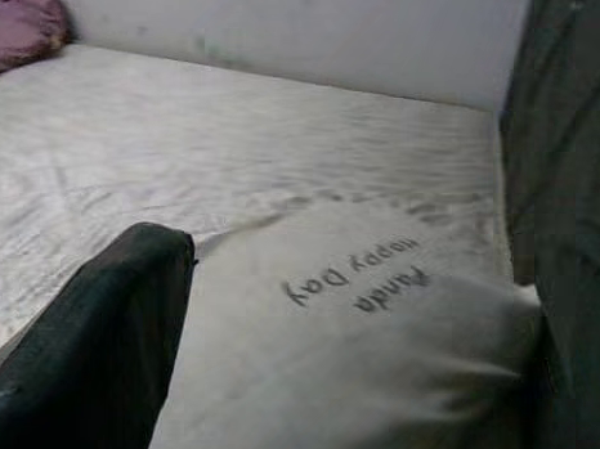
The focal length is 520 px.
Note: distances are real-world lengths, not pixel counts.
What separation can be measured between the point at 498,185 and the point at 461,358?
58.7 cm

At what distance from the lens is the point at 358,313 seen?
1.419 feet

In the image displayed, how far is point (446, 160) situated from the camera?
1.043m

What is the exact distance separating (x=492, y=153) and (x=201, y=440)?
0.915 meters

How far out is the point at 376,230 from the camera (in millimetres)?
539

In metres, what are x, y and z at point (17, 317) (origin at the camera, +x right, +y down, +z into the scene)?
(-0.332, 0.109, 0.643)

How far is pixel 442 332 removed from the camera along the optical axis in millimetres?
451

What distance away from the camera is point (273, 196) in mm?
898

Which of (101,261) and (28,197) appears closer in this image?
(101,261)

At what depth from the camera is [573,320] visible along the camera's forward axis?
0.088 meters

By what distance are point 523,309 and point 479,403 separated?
4.33 inches

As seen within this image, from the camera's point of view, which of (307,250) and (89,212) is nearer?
(307,250)

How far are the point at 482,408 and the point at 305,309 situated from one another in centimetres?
18.4

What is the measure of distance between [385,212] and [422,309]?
0.158 metres

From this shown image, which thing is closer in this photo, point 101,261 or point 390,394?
point 101,261

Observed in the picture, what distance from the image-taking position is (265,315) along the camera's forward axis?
1.373 feet

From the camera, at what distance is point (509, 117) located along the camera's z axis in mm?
1067

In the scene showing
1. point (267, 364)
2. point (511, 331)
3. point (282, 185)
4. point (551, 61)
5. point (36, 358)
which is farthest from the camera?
point (282, 185)

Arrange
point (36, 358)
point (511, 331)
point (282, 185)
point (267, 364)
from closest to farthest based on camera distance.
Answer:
point (36, 358) < point (267, 364) < point (511, 331) < point (282, 185)

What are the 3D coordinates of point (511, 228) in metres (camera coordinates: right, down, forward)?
(0.326, 0.006, 0.792)

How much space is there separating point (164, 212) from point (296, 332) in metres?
0.492

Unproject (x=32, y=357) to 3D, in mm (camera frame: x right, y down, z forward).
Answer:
(-30, 15, 62)

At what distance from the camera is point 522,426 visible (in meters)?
0.520
